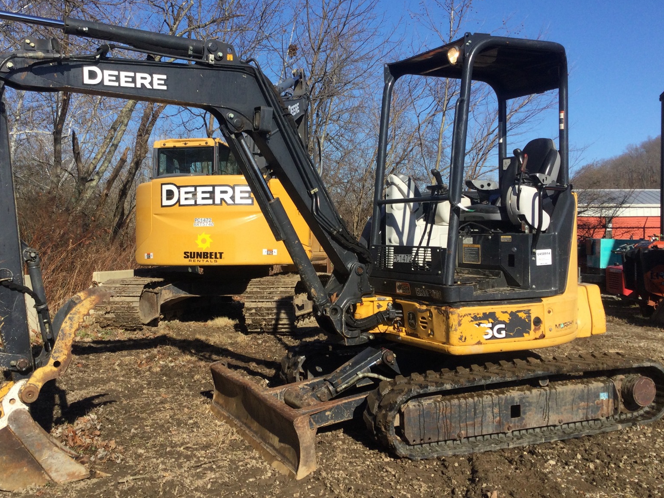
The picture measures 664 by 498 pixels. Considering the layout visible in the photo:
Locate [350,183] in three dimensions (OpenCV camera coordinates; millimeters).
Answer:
(547, -1947, 19079)

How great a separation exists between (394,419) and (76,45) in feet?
19.9

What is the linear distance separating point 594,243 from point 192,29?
1091cm

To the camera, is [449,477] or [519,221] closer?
[449,477]

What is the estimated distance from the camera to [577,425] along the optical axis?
5193mm

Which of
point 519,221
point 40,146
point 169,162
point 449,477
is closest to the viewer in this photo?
point 449,477

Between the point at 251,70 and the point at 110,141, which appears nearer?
the point at 251,70

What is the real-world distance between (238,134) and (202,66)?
566 millimetres

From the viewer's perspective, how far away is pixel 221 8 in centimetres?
1545

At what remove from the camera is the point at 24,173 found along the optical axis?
588 inches

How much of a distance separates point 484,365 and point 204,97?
3.03 metres

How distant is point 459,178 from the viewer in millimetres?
4679

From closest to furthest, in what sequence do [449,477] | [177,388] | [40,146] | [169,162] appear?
[449,477], [177,388], [169,162], [40,146]

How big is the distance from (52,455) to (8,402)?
436 millimetres

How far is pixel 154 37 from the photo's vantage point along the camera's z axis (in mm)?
4507

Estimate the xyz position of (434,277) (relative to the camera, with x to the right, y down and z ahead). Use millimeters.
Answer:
(757, 207, 4844)

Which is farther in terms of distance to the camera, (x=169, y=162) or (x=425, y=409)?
(x=169, y=162)

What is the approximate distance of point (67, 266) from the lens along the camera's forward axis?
10601 millimetres

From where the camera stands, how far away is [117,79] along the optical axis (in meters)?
4.33

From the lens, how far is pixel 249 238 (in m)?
8.67

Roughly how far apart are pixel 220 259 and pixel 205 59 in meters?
4.30

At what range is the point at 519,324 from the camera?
4.89 metres

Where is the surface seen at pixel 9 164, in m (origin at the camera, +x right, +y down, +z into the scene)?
(-2.06, -0.54, 4.02)
